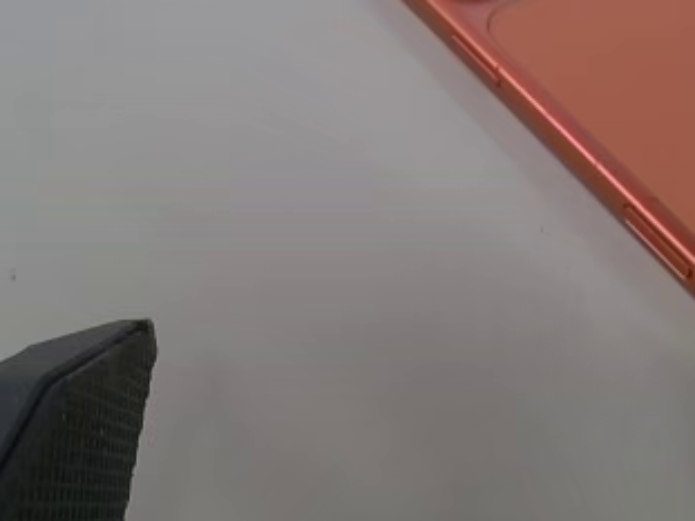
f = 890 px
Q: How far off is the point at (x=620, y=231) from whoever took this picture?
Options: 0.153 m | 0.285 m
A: 0.153 m
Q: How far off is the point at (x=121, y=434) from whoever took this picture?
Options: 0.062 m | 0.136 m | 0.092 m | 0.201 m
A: 0.092 m
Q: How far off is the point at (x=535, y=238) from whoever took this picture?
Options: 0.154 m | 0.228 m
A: 0.154 m
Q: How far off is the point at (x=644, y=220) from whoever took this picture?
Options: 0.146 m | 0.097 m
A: 0.146 m
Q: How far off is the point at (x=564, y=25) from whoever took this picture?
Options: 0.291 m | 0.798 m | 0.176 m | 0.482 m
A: 0.176 m
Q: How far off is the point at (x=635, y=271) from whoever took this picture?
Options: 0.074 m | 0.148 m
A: 0.148 m
